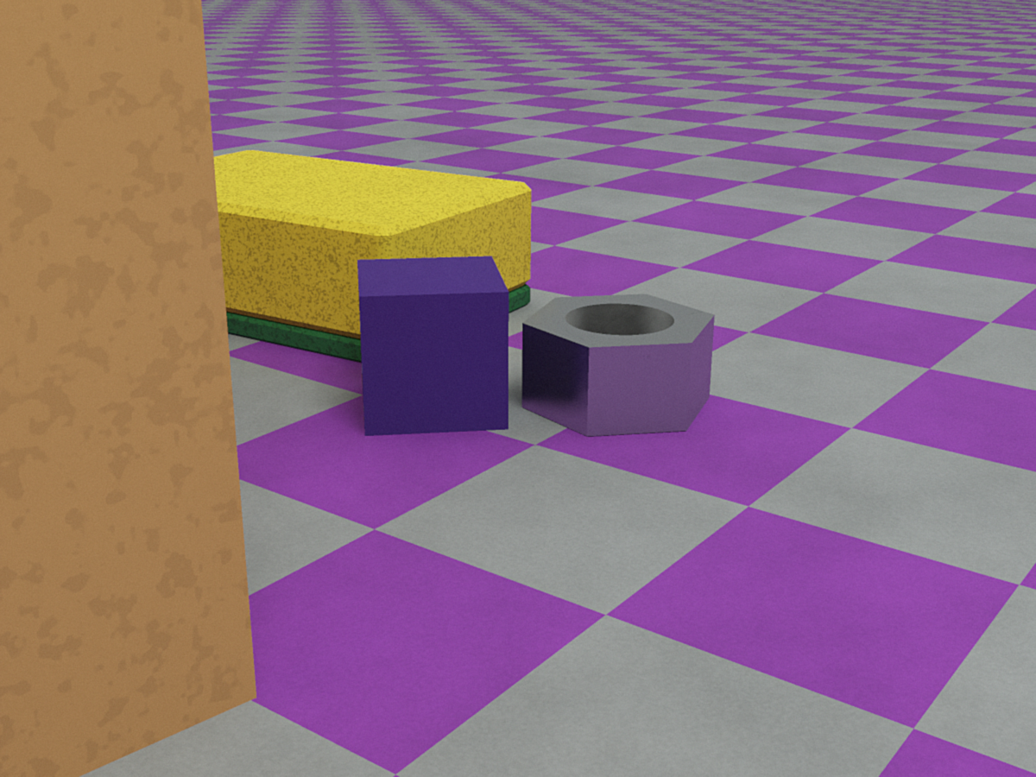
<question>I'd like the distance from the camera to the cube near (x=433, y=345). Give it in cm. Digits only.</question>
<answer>26.1</answer>
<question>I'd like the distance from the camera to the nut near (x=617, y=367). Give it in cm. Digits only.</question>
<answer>26.1</answer>
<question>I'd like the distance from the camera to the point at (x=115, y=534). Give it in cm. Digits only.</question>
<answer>15.2</answer>
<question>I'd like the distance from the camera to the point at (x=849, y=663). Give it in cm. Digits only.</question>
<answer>18.3</answer>
